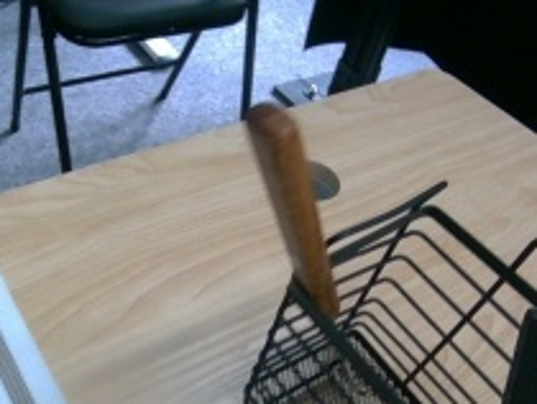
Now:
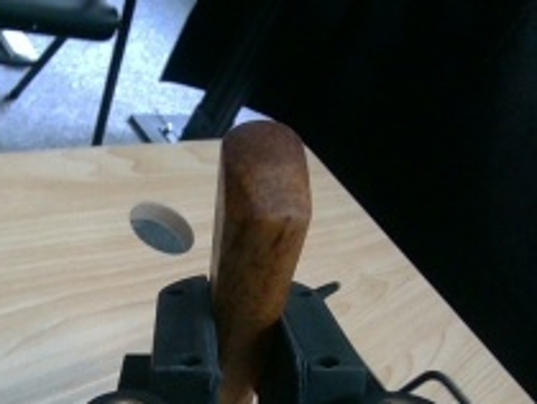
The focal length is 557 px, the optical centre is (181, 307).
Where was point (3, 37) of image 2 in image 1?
[146, 45]
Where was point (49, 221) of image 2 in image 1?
[212, 191]
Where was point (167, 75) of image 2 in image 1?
[310, 38]
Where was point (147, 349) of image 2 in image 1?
hidden
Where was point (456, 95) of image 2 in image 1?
out of view
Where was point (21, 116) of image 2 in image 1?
[173, 112]
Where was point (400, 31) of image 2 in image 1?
out of view
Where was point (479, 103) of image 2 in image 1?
out of view
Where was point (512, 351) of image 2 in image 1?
out of view
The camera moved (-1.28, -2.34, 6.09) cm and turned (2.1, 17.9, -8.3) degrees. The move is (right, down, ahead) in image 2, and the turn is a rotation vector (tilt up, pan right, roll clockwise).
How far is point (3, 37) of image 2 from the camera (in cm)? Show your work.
Same point in image 1: (146, 45)
Lens distortion: small
With the camera's turn undone = (146, 45) rotated by (-2.1, -17.9, 8.3) degrees = (5, 39)
Shift in x = 5 - 3 = 2 px, too small to triangulate
Depth ~ 149.4 cm
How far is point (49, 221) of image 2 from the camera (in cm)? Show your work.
Same point in image 1: (212, 191)
Lens distortion: small
With the camera's turn undone = (212, 191) rotated by (-2.1, -17.9, 8.3) degrees = (51, 202)
Shift in y = 202 - 221 = -19 px
Pixels from centre = 202 - 307 = -105 px
Depth = (focal length * move down - pixels from centre * move ahead) / shift = (557 * (-2.34) - (-105) * 6.09) / (-19) = (-1303.38 - (-639.45)) / (-19) = -663.93 / (-19) = 34.9 cm
